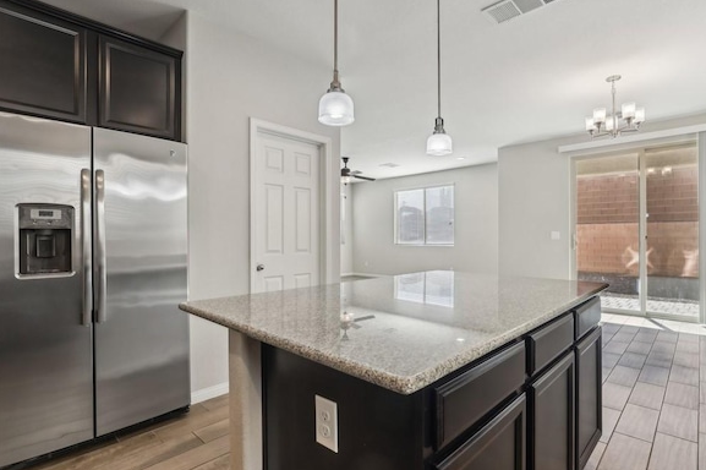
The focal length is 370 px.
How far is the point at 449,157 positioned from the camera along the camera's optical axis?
7416mm

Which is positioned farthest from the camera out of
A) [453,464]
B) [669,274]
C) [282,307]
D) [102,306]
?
[669,274]

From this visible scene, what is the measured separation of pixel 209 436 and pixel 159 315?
79cm

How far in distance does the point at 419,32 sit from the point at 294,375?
2661mm

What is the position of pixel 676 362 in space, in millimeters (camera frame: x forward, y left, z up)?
(3316, -2973, -1175)

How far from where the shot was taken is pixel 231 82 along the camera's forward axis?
2.85 meters

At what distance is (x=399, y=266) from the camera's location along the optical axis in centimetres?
959

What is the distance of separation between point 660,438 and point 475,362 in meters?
2.08

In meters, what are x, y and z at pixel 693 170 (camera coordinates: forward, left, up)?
(4.81, -4.54, 0.86)

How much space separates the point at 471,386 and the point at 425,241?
27.8 feet

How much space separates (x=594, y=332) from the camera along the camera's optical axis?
1.83m

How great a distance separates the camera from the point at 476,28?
2.77m

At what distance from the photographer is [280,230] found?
3.23 meters

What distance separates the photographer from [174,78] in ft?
8.67

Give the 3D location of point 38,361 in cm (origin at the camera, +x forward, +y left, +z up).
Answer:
(197, 161, -65)

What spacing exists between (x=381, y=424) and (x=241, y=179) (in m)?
2.38

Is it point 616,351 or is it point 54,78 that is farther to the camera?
point 616,351

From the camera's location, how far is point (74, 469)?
1.95 meters

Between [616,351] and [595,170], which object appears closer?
[616,351]

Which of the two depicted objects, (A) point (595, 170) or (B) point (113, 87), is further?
(A) point (595, 170)

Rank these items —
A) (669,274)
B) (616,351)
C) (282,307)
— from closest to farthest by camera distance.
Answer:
1. (282,307)
2. (616,351)
3. (669,274)

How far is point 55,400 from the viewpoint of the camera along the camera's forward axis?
2.01 m

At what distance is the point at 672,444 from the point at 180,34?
160 inches
